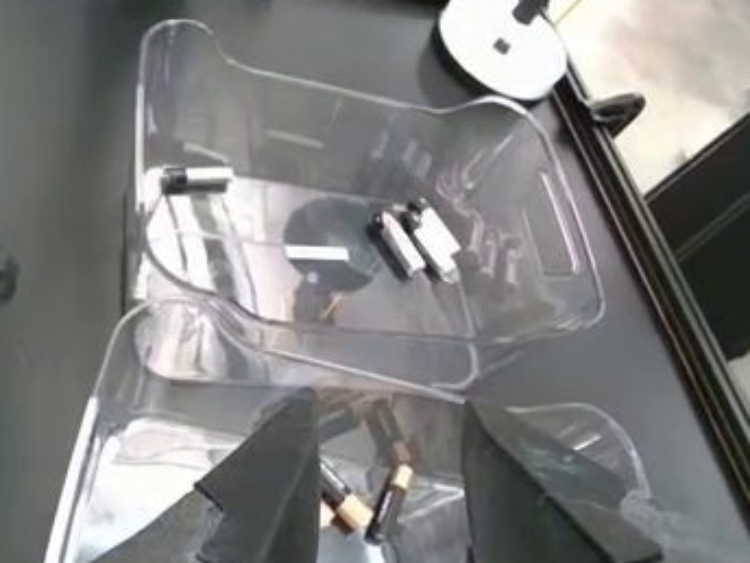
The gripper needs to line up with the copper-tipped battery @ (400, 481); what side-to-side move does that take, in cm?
3 cm to the right, more or less.
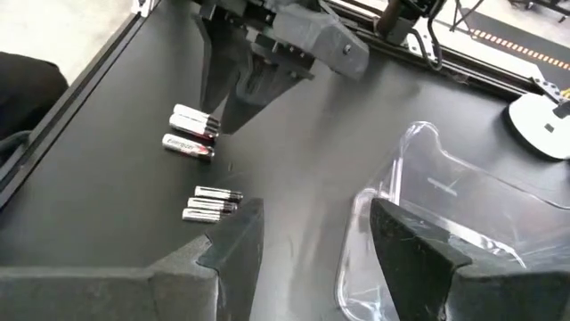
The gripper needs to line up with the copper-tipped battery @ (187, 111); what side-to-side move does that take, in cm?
12 cm to the left, more or less.
